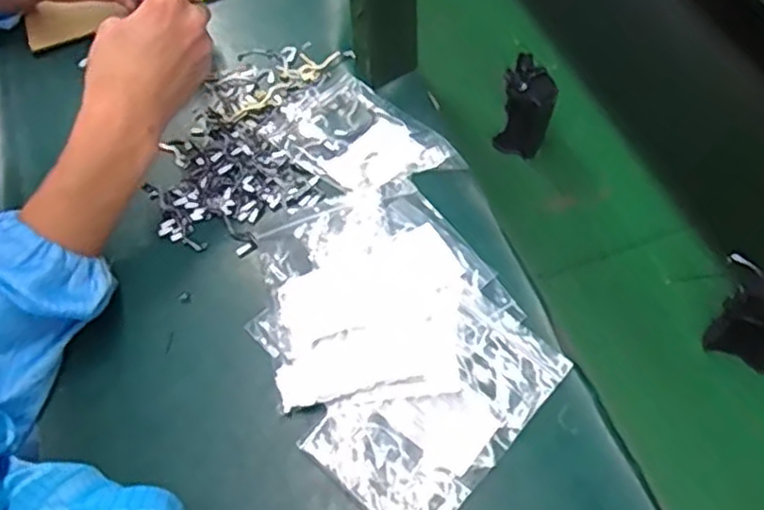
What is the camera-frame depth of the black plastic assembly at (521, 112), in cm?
56.9
